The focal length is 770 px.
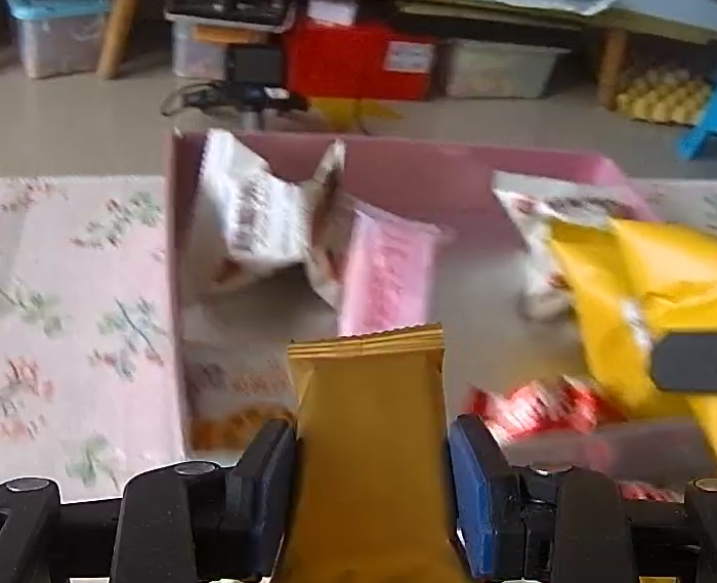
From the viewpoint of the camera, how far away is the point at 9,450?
0.883 feet

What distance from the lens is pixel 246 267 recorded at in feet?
1.090

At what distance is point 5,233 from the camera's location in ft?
1.161

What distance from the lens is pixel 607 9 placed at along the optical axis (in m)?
1.165

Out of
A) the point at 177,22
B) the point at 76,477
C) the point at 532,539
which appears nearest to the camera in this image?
the point at 532,539

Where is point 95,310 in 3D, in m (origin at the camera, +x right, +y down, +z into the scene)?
(-0.118, 0.010, 0.331)

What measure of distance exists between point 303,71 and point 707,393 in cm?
104.2

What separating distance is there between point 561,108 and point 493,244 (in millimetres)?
990

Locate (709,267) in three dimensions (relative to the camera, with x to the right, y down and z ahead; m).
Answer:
(0.106, -0.006, 0.215)

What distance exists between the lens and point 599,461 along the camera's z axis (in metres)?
0.272

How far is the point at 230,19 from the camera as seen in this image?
105.9 cm

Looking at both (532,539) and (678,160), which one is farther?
(678,160)

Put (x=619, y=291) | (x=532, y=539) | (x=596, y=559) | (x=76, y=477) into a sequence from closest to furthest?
(x=596, y=559)
(x=532, y=539)
(x=76, y=477)
(x=619, y=291)

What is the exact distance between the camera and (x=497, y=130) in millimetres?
1216

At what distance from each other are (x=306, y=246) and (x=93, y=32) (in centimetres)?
92.0

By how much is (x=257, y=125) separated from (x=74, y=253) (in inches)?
25.26

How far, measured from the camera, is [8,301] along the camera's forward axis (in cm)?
32.4

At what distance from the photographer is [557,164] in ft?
1.391

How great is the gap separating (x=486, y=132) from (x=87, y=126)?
619 mm

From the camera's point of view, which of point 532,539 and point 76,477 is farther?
point 76,477

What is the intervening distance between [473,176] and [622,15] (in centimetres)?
94.0

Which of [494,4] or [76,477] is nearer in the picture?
[76,477]

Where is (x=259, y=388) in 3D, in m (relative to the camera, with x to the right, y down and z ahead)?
(-0.038, 0.037, 0.288)
